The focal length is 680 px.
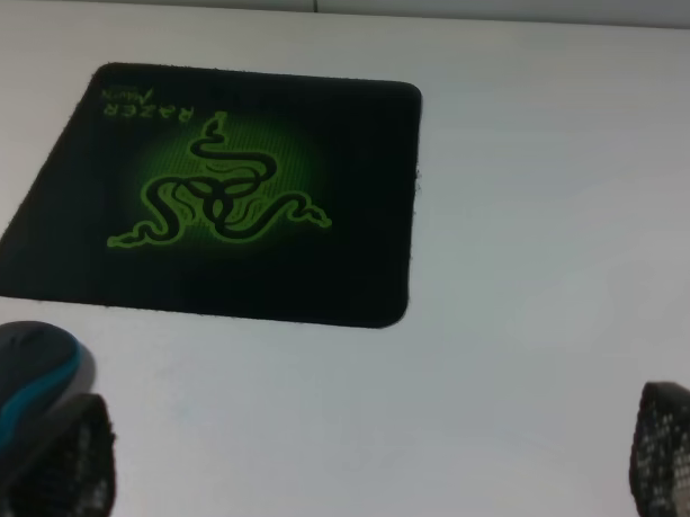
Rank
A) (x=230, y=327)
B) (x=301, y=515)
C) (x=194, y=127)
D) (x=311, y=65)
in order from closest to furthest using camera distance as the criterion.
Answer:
(x=301, y=515)
(x=230, y=327)
(x=194, y=127)
(x=311, y=65)

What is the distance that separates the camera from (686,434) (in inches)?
4.25

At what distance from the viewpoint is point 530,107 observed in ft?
1.83

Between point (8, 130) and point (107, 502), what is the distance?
503mm

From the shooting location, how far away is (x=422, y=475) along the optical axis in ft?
1.21

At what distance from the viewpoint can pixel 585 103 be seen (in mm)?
559

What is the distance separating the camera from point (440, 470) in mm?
371

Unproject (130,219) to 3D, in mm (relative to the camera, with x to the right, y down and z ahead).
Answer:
(-151, -28, 486)

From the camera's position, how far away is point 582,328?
42.6cm

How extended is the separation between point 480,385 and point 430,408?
3.3 cm

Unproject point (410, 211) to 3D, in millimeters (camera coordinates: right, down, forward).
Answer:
(47, -34, 488)

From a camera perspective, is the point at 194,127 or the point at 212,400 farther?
the point at 194,127

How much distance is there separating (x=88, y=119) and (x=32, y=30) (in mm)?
145

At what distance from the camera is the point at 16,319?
17.20 inches

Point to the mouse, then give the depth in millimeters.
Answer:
(29, 370), 377 millimeters

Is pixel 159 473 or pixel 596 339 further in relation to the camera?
pixel 596 339

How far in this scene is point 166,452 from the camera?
14.97 inches

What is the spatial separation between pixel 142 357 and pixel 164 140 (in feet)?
0.63
